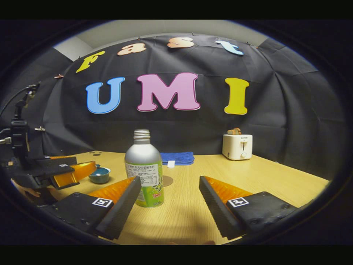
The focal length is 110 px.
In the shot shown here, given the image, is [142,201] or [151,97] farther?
[151,97]

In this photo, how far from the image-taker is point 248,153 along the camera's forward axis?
48.9 cm

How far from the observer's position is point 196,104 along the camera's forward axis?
641 millimetres

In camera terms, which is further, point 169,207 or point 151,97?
point 151,97

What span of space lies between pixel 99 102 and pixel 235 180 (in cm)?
92.2

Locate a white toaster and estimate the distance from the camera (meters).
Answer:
(237, 145), 0.505 meters

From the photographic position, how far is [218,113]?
64.3 centimetres

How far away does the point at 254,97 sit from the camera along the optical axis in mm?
606

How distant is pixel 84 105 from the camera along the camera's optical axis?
576 millimetres

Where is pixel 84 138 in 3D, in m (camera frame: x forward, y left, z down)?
(0.619, 0.705, 0.036)

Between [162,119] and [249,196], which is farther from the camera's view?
[162,119]

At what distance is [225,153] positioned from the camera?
0.608 metres

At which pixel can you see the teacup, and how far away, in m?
[100,174], 0.252 m

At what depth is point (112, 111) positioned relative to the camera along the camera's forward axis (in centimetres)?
65.7

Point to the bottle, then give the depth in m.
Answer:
(145,168), 0.171 m

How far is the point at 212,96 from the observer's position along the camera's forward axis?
2.062 feet

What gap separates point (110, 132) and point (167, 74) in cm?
58.7

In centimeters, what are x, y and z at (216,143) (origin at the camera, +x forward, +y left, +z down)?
(67.2, -25.4, 7.6)

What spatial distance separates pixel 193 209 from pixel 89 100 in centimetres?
93.9

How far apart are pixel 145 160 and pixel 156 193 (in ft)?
0.270
